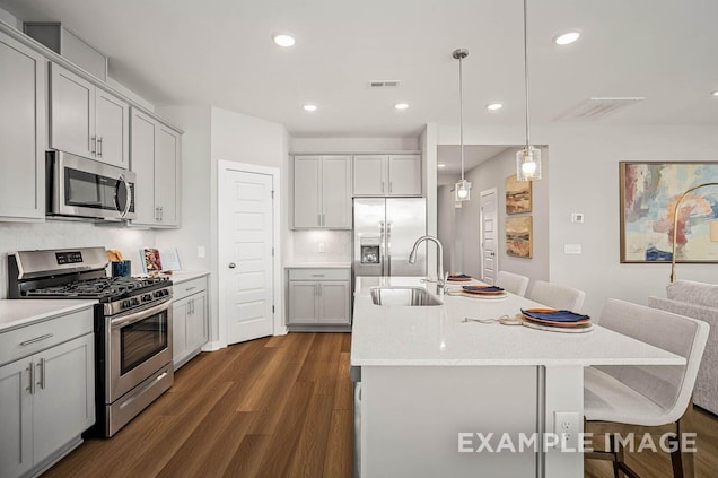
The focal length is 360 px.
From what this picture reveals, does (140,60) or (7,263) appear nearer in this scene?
(7,263)

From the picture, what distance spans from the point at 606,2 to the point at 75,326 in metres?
3.64

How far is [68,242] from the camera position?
2712 millimetres

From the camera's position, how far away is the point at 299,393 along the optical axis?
285cm

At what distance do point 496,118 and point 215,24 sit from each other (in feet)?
10.8

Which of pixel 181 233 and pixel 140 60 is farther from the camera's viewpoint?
pixel 181 233

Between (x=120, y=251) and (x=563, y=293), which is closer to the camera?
(x=563, y=293)

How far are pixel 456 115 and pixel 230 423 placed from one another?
12.7 ft

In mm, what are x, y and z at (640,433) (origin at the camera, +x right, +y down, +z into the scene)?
(1044, 719, 1338)

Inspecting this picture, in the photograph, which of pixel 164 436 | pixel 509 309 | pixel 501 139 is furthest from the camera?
pixel 501 139

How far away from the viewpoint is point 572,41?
2607 mm

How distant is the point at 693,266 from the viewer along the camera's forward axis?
453 centimetres

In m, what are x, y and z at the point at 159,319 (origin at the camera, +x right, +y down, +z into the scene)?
(-1.53, 0.61, 2.77)

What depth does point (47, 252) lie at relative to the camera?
8.02ft

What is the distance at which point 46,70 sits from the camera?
7.15ft

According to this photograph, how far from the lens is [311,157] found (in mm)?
4912

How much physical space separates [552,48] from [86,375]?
12.6 ft

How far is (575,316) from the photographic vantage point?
1520mm

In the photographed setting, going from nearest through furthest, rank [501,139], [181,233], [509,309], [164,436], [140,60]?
[509,309], [164,436], [140,60], [181,233], [501,139]

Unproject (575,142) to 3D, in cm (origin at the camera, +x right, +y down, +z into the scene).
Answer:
(277, -123, 463)

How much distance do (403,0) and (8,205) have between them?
249 centimetres

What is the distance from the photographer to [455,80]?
330 cm

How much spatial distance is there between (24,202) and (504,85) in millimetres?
3745
